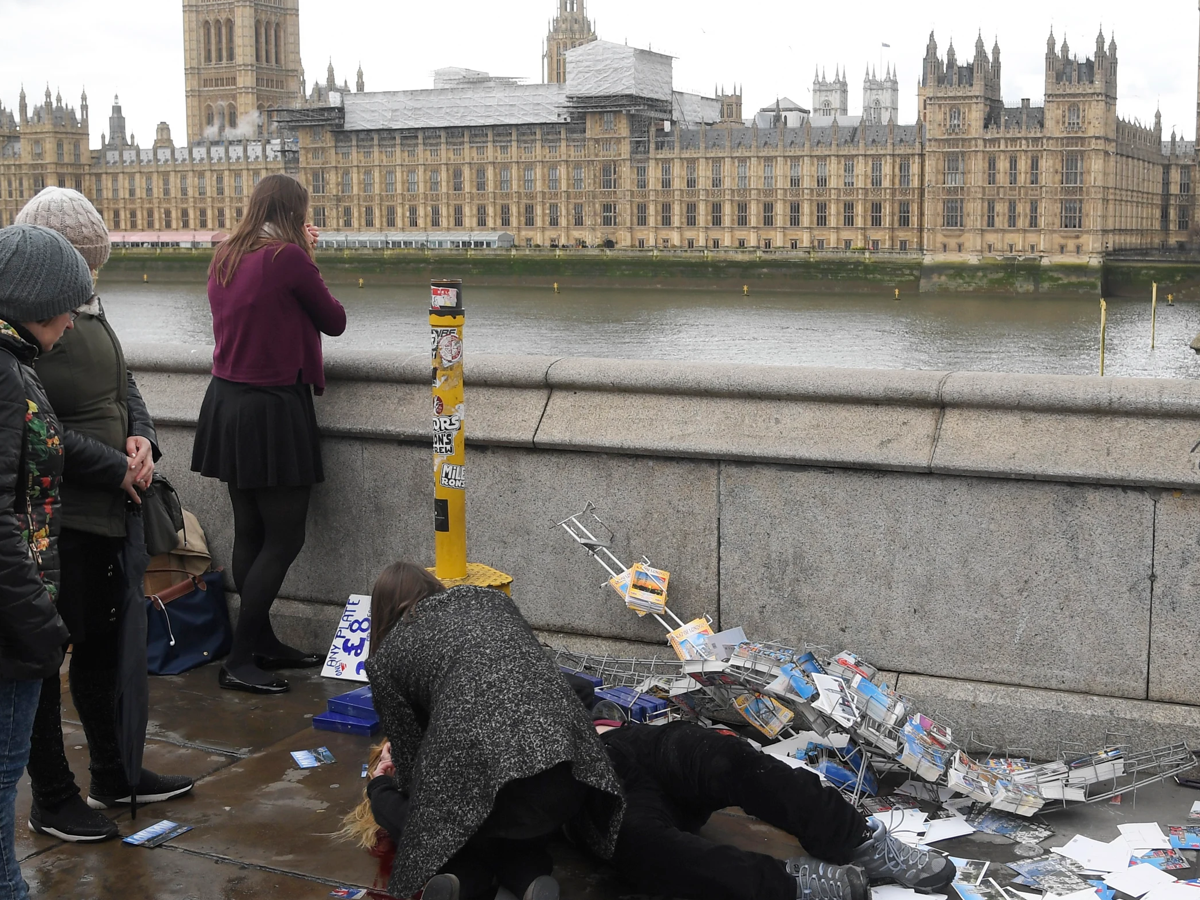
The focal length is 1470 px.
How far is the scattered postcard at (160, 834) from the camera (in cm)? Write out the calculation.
Edge pixels: (122, 840), (190, 825)
Real size ~ 17.7 cm
Size in pixels = sqrt((190 - 122)**2 + (840 - 825)**2) = 70 px
Depth = focal length * real size / size in pixels = 1470 * 17.7 / 70 = 371.7 cm
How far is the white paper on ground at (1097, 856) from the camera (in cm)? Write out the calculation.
Edge pixels: (1052, 849), (1131, 859)
Real size ~ 19.6 cm
Size in pixels = sqrt((1131 - 1052)**2 + (859 - 849)**2) = 80 px
Depth = focal length * real size / size in pixels = 1470 * 19.6 / 80 = 360.2 cm
